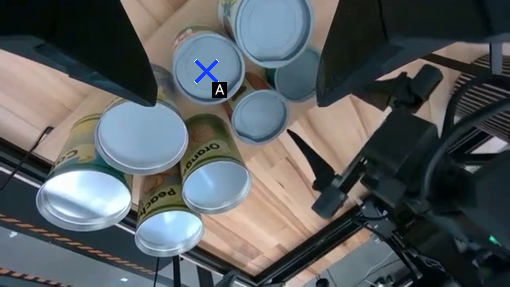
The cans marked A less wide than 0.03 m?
no

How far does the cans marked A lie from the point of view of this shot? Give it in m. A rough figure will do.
Estimated at 0.24 m.

